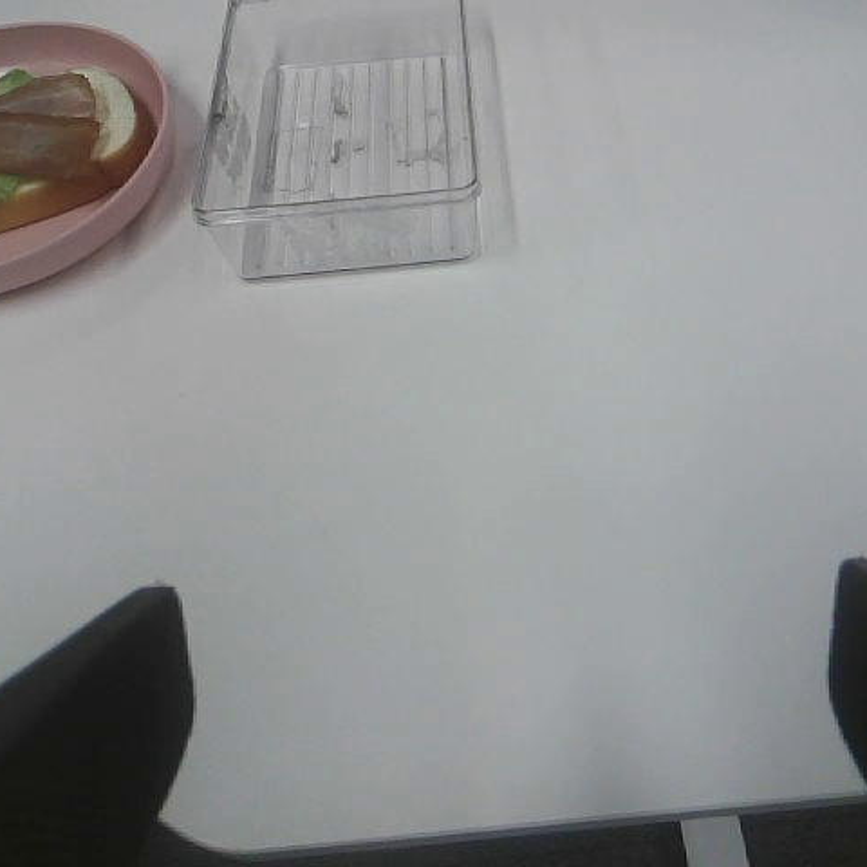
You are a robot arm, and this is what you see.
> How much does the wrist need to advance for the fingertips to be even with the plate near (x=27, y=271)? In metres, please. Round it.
0.34 metres
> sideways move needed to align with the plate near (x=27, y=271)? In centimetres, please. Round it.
22 centimetres left
